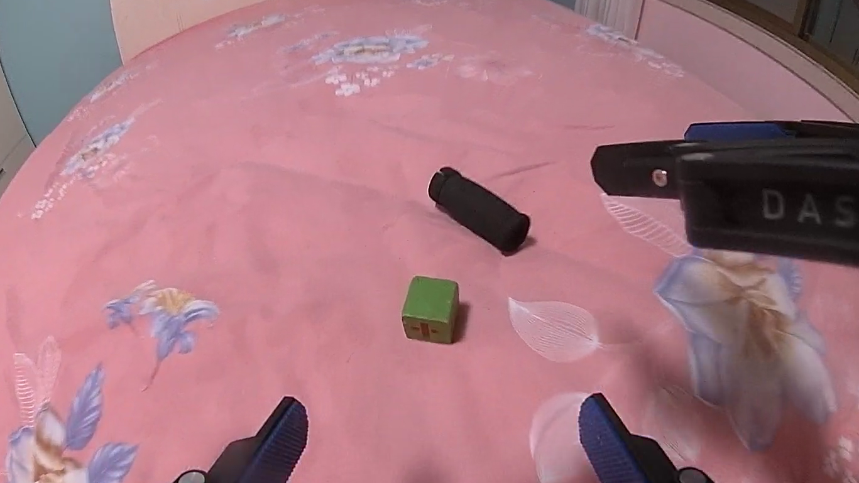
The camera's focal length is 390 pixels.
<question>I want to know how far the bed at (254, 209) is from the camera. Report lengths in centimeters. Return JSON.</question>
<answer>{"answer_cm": 31.7}</answer>
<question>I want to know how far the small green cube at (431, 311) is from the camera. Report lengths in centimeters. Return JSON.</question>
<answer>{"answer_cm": 22.3}</answer>
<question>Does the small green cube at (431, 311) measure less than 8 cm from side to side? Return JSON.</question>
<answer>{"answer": true}</answer>
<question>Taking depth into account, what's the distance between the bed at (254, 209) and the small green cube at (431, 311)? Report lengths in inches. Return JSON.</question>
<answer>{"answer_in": 8.4}</answer>
